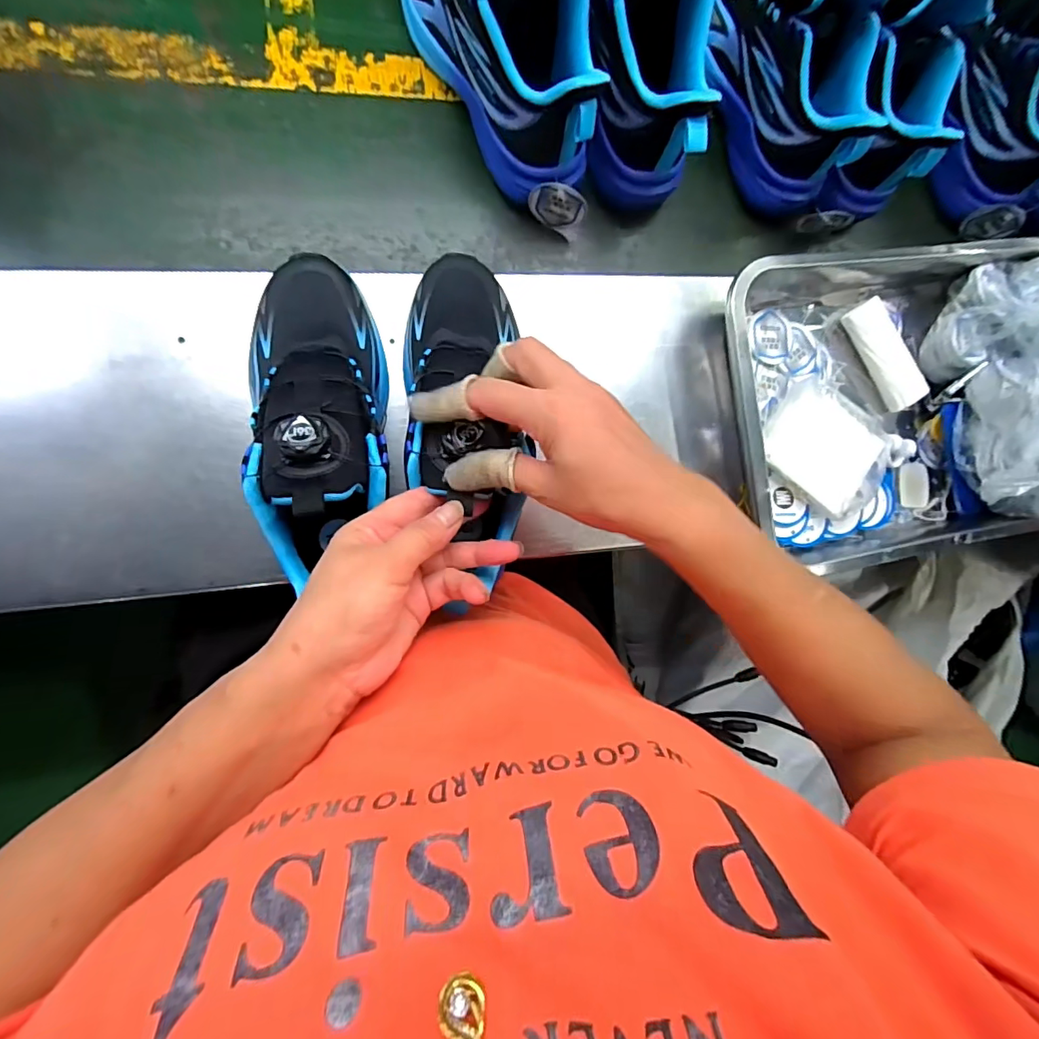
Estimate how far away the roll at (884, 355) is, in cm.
46.5
